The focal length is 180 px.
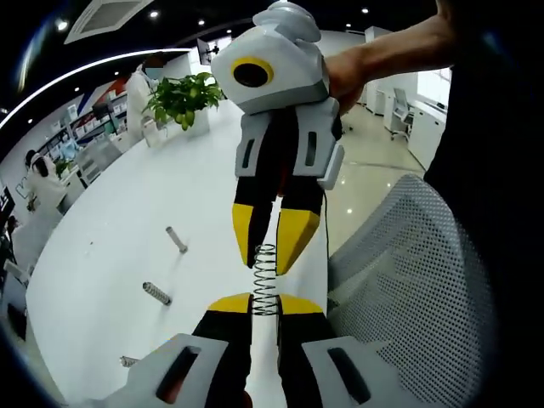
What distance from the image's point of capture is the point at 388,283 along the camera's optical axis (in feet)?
0.534

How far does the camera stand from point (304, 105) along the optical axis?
0.116m

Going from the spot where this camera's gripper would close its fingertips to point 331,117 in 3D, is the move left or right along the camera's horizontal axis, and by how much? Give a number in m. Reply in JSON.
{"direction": "right", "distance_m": 0.040}

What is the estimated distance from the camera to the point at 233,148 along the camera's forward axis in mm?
573

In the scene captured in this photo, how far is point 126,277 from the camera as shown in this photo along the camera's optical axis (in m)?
0.249

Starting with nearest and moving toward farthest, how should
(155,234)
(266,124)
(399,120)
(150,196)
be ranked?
(266,124) → (155,234) → (150,196) → (399,120)

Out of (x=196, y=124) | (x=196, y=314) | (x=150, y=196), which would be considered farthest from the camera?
(x=196, y=124)

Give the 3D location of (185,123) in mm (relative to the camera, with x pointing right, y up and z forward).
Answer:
(-355, 384, 654)

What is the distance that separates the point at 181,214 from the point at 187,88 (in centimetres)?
57.2

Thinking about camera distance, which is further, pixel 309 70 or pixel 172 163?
pixel 172 163

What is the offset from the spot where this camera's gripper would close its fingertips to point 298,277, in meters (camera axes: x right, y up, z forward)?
(0.040, -0.032, 0.121)

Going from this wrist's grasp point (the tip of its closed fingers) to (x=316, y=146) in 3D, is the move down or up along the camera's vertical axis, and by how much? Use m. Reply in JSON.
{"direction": "up", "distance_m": 0.102}

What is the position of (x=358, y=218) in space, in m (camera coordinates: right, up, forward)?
(0.746, -0.048, 1.348)

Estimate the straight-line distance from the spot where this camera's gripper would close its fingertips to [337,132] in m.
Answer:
0.127

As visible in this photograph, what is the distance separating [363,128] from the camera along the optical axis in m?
2.783

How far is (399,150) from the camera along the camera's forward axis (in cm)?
212.5

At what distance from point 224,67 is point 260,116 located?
0.056 m

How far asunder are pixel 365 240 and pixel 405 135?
335.7 cm

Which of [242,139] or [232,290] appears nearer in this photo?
[242,139]

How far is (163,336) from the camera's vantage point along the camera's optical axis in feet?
0.585

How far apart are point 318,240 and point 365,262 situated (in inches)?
3.65

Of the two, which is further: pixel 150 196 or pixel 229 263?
pixel 150 196

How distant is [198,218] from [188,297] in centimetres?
16.7

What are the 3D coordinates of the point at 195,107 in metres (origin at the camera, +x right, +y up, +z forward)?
(-0.313, 0.452, 0.637)

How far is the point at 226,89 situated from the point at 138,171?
27.50 inches

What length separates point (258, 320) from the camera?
19.7 cm

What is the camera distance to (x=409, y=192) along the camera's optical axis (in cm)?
13.3
